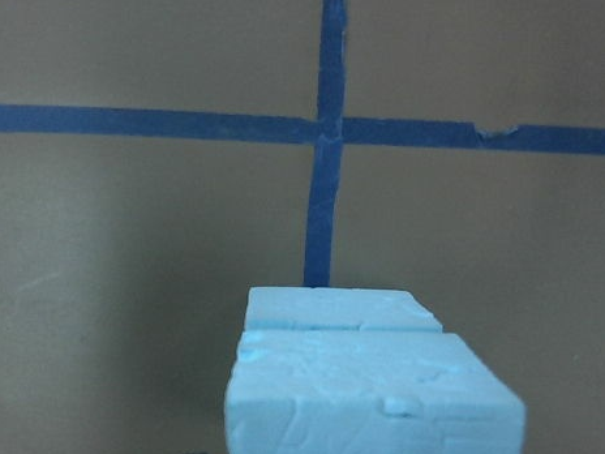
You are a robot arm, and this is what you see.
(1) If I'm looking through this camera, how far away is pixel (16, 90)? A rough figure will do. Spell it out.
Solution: twenty-three centimetres
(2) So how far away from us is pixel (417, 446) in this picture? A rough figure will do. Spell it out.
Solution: twelve centimetres
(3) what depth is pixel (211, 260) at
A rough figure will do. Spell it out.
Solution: twenty-three centimetres
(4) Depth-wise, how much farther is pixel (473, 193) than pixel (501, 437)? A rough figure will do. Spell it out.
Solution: eleven centimetres
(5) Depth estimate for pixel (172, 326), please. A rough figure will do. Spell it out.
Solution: twenty-three centimetres
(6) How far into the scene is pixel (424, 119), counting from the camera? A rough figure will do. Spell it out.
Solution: twenty-three centimetres
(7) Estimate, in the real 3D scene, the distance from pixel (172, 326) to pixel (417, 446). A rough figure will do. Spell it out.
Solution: thirteen centimetres
